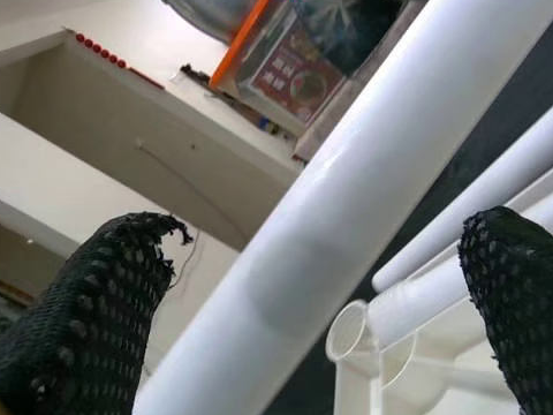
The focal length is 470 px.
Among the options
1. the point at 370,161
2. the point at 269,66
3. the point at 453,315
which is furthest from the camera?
the point at 269,66

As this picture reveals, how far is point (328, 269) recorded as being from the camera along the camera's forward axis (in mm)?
121

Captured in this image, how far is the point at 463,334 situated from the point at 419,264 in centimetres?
7.9

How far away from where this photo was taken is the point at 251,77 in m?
1.13

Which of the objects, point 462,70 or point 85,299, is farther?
point 462,70

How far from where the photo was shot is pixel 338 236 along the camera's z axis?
0.12 metres

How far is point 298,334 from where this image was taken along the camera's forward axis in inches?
4.88

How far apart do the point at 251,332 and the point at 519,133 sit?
1.066 feet

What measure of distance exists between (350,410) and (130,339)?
0.30 m

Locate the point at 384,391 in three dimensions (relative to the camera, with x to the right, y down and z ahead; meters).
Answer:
(0.071, 0.121, 0.313)

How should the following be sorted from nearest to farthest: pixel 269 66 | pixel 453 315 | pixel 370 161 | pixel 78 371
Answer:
pixel 78 371
pixel 370 161
pixel 453 315
pixel 269 66

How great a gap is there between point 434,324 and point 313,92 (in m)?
0.90

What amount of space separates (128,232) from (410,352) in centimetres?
26.2

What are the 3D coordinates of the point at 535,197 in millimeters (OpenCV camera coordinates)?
(149, -6, 271)

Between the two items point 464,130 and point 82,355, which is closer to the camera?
point 82,355

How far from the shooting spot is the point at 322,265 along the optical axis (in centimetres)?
12.0

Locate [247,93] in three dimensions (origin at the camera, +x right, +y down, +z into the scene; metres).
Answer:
(-0.072, -0.281, 1.157)

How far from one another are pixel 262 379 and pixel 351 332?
268mm

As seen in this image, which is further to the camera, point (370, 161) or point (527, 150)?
point (527, 150)

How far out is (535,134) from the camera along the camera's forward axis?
308mm

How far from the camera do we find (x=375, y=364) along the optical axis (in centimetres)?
33.1

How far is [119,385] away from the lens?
0.07 metres

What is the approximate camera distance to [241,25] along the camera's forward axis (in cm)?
112.3
